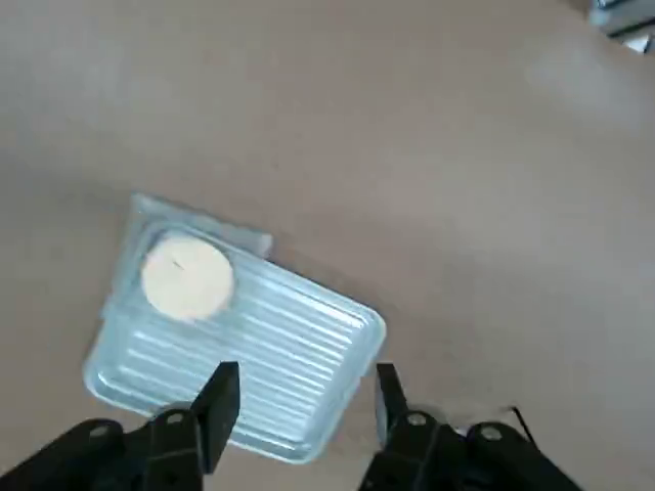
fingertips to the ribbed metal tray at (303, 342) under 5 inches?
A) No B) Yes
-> A
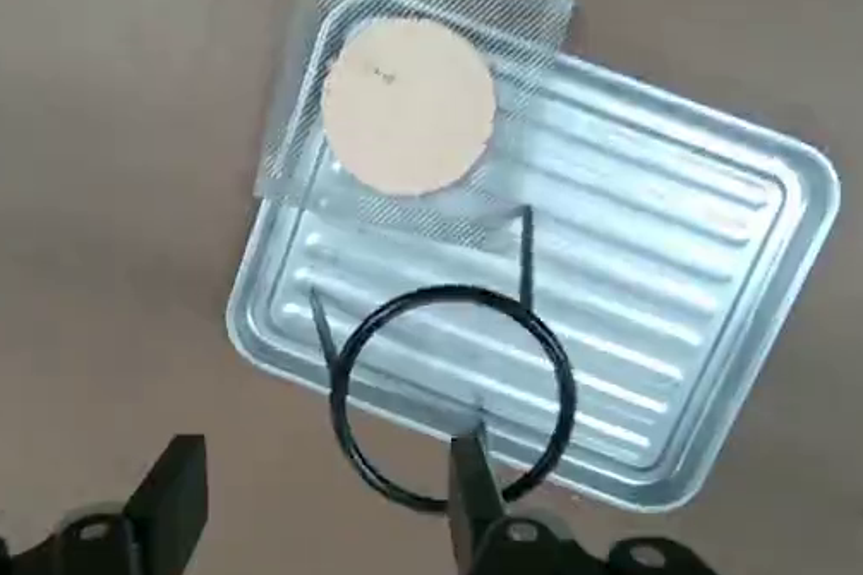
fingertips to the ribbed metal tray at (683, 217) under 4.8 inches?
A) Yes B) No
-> B
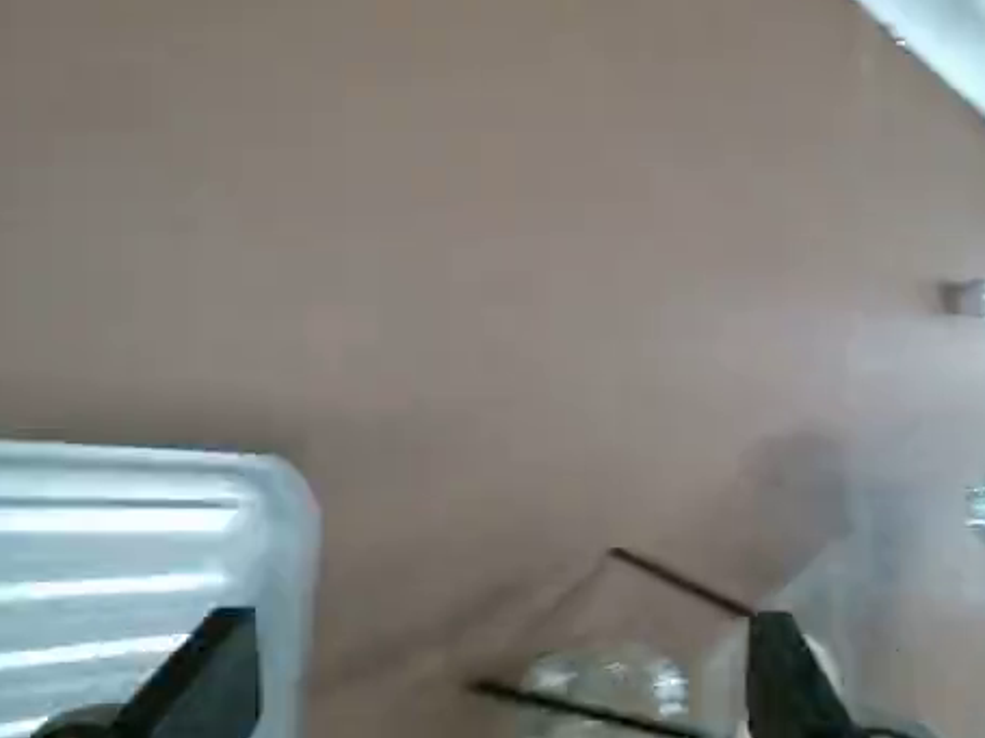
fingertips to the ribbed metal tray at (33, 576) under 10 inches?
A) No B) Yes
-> B
